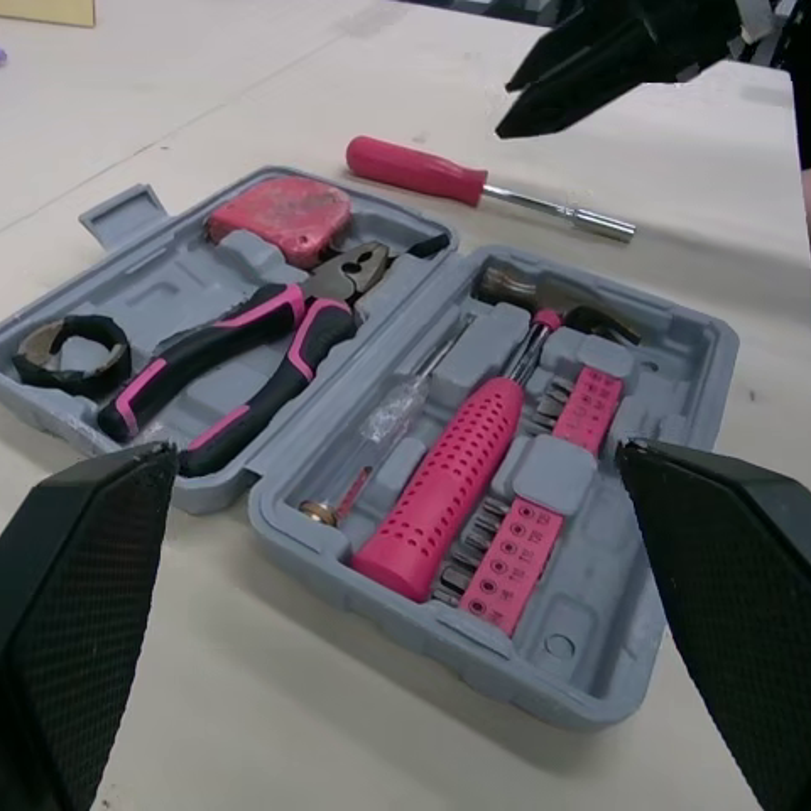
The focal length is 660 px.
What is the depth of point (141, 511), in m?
0.09
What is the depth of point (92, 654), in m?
0.07
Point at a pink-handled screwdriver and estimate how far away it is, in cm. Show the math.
Position in the image: (381, 161)
Edges: (347, 152), (636, 231)
Size in the image = √((636 - 347)² + (231 - 152)²) = 300 px
True size ≈ 16.9 cm
Distance = focal length · true size / size in the image = 660 · 16.9 / 300 = 37.2 cm
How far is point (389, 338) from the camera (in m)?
0.25
